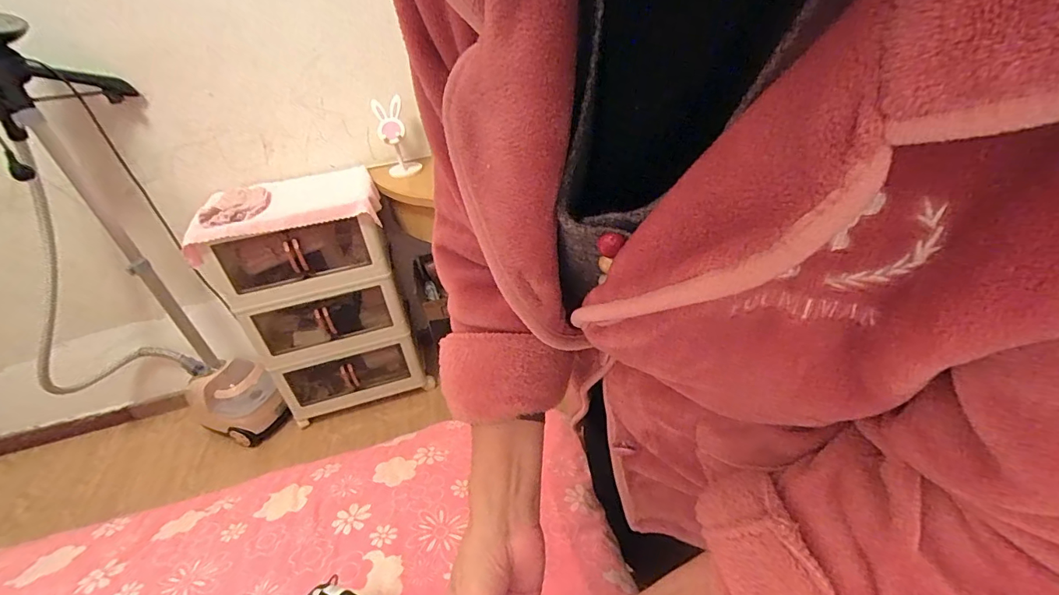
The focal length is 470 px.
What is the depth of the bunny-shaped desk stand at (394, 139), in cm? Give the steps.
Opposite edges: (375, 99), (400, 178)
True size ≈ 22.3 cm
Size in pixels = √((400 - 375)² + (178 - 99)²) = 83 px
Distance = focal length × true size / size in pixels = 470 × 22.3 / 83 = 126.3 cm
